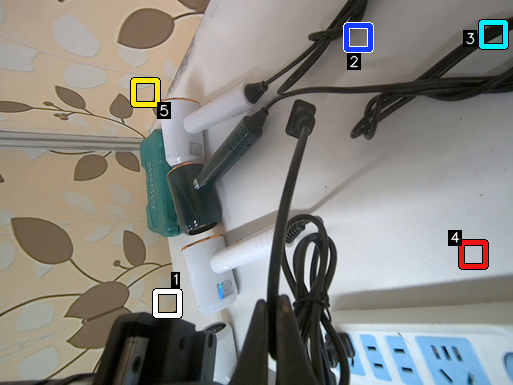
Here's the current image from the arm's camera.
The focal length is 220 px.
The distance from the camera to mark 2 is 18.6 cm.
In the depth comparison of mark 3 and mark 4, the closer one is mark 3.
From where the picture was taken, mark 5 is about 55.6 cm away.
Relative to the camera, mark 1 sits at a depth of 70.6 cm.
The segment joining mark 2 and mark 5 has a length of 53.4 cm.
